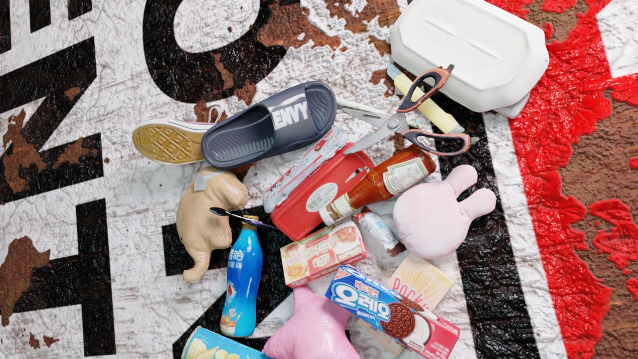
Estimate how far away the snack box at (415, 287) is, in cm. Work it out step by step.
Edges: (435, 265), (377, 341)
Real span across the view ≈ 15.7 cm
Span in the image = √((435 − 377)² + (341 − 265)²) = 96 px
Focal length ≈ 460 px
Depth = focal length × real span / span in the image = 460 × 15.7 / 96 = 75.2 cm
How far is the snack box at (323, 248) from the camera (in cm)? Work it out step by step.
Edges: (283, 269), (361, 235)
Real span across the view ≈ 15.0 cm
Span in the image = √((361 − 283)² + (269 − 235)²) = 85 px
Depth = focal length × real span / span in the image = 460 × 15.0 / 85 = 81.2 cm
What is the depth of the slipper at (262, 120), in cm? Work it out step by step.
Edges: (202, 153), (335, 99)
Real span across the view ≈ 25.7 cm
Span in the image = √((335 − 202)² + (153 − 99)²) = 144 px
Depth = focal length × real span / span in the image = 460 × 25.7 / 144 = 82.1 cm
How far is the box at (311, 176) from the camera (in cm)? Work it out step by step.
Edges: (271, 221), (353, 143)
Real span across the view ≈ 20.4 cm
Span in the image = √((353 − 271)² + (221 − 143)²) = 113 px
Depth = focal length × real span / span in the image = 460 × 20.4 / 113 = 83.0 cm
